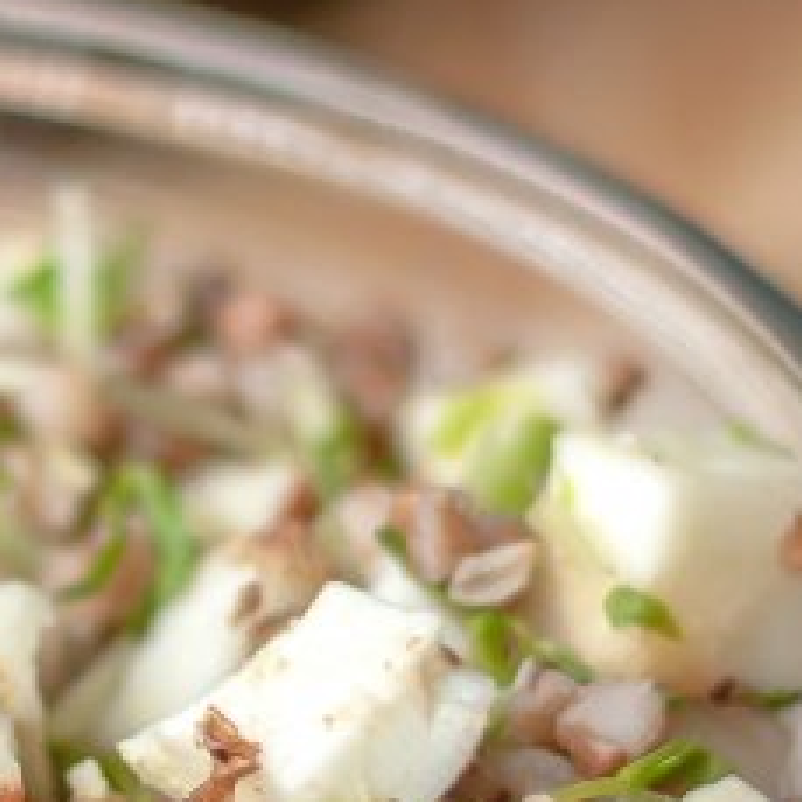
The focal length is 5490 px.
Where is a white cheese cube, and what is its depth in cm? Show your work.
Pixel: (334, 712)
Edges: (124, 758), (488, 681)
Size in the image = √((488 - 124)² + (758 - 681)²) = 372 px
True size ≈ 1.9 cm
Distance = focal length × true size / size in the image = 5490 × 1.9 / 372 = 28.0 cm
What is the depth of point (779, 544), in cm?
29.8
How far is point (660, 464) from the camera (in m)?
0.298
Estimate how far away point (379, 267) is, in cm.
36.1
